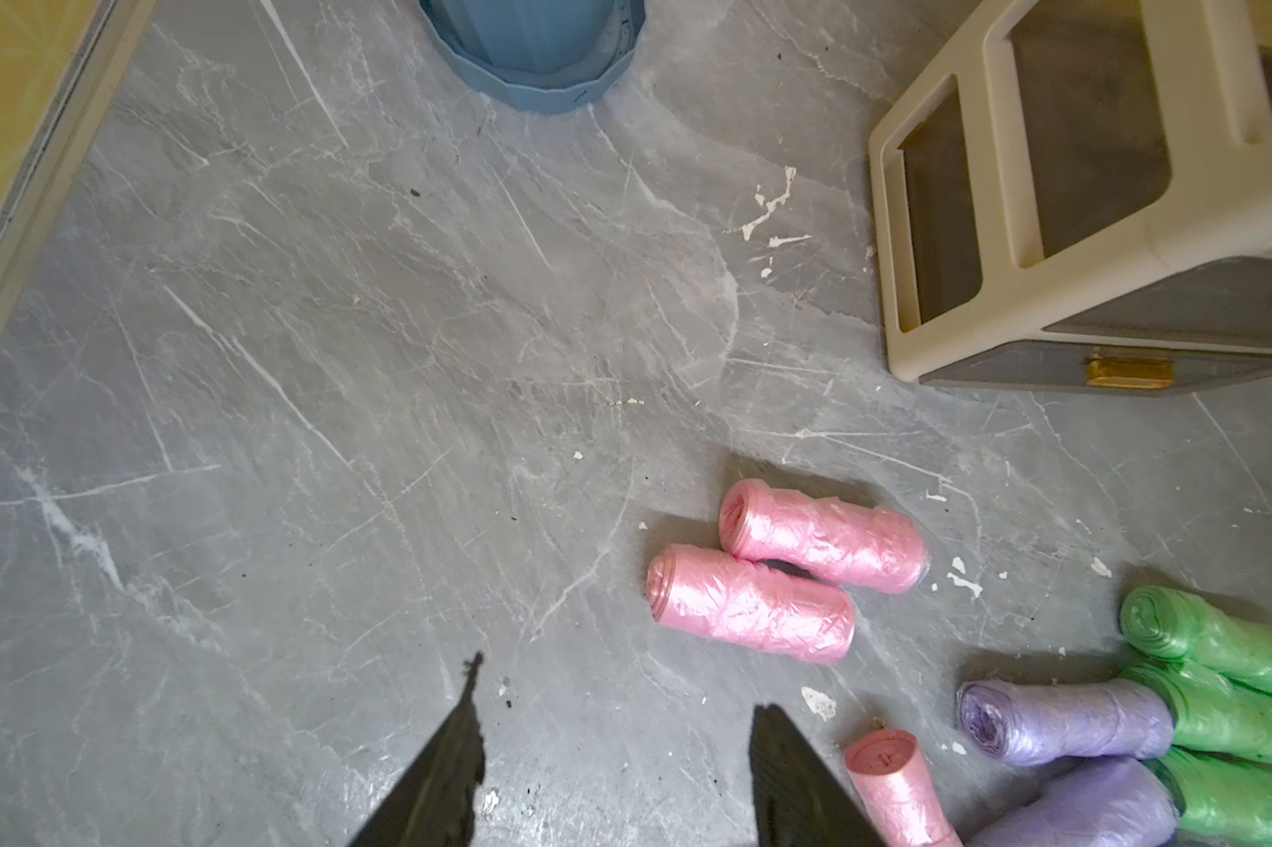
> The pink roll at (857, 545), length end to end? In metres, please.
0.106 meters
> Along the viewing direction, how far away is the pink roll at (857, 545)? In metres, please.
0.258 meters
> How far does the lilac roll at (1030, 726) extend at its longest? In metres, please.
0.112 meters
> Estimate the true distance between the lilac roll at (1030, 726) and the pink roll at (857, 545). In metres, please.
0.123 meters
> the pink roll at (857, 545), width
In metres, please.
0.038 meters
> i need the depth for the lilac roll at (1030, 726)
In metres, please.
0.259 meters
